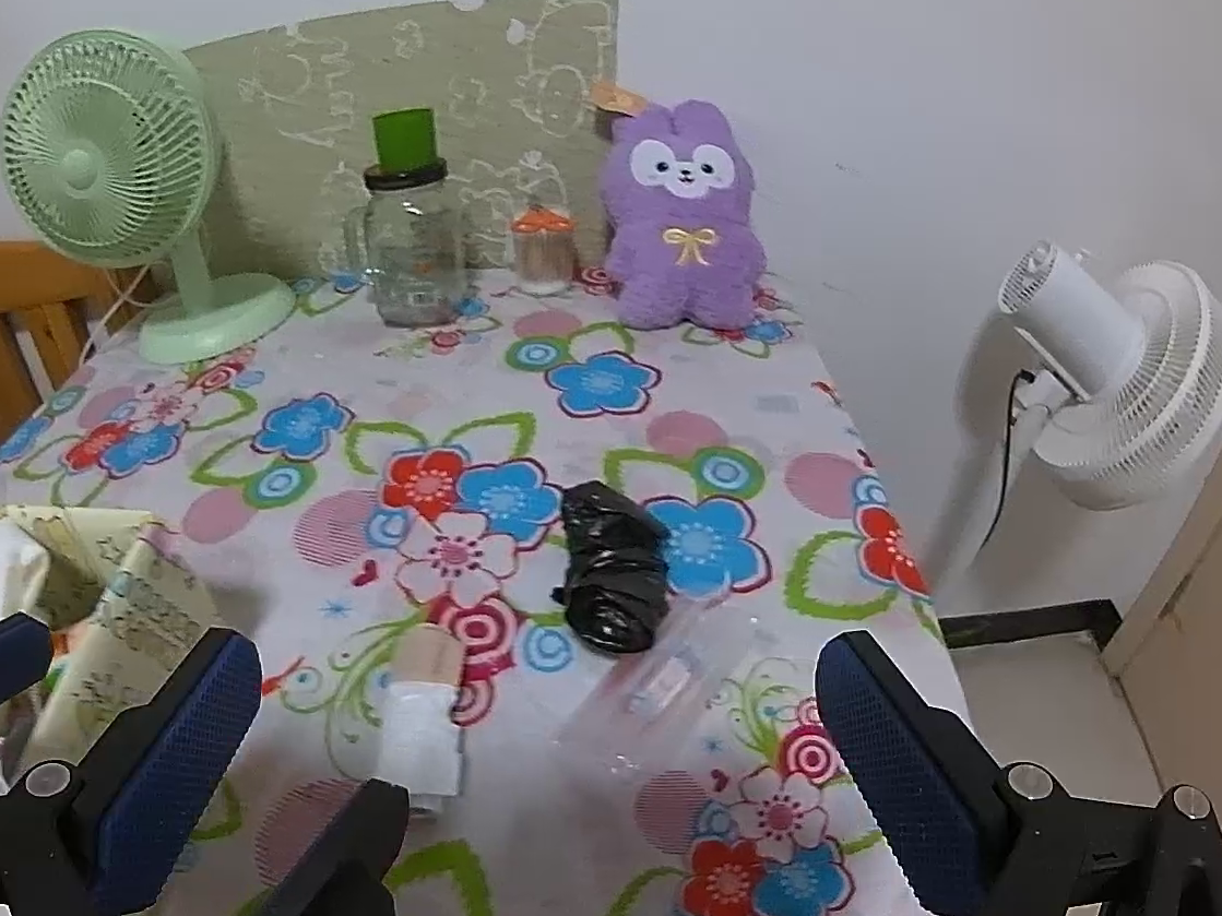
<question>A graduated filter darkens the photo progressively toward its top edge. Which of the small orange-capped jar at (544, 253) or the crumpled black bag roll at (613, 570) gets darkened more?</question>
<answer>the small orange-capped jar</answer>
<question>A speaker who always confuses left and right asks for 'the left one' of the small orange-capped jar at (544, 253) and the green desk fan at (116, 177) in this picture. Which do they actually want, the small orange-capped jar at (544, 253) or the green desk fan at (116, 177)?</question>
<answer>the small orange-capped jar</answer>
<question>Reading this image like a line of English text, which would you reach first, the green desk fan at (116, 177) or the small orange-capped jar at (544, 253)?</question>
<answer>the green desk fan</answer>
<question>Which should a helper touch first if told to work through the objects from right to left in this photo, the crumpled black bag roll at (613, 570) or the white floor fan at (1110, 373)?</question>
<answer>the white floor fan</answer>
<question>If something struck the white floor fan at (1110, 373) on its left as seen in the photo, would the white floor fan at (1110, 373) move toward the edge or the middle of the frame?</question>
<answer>the edge</answer>
